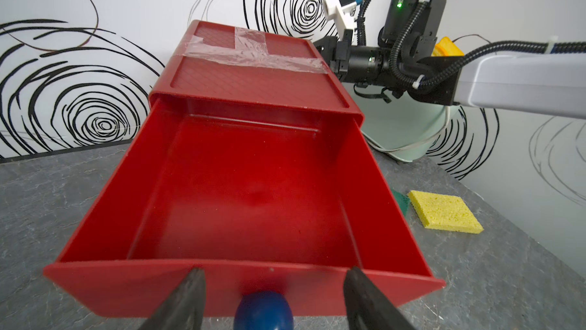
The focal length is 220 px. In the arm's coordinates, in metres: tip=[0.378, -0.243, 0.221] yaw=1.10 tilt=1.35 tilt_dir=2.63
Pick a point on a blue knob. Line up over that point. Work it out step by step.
Blue knob: at (263, 316)
Going straight down, the gripper lands at: (263, 300)
Offset right in the image ~ 0.000 m
Offset up in the image ~ -0.007 m
Image right, in the arm's axes = (cos(yaw), sin(yaw)) = (cos(1.10), sin(1.10)) = (0.454, 0.891)
Image up, in the arm's axes = (-sin(yaw), cos(yaw)) = (-0.891, 0.454)
Move = offset right * image right + offset up * image up = 0.000 * (0.454, 0.891) + (-0.007) * (-0.891, 0.454) = (0.006, -0.003) m
Target = tip + move = (0.378, -0.243) + (0.006, -0.003) = (0.384, -0.246) m
Distance to move = sqrt(0.006**2 + (-0.003)**2) = 0.007 m
Lined up before moving (within 0.02 m)? 0.007 < 0.02, so yes
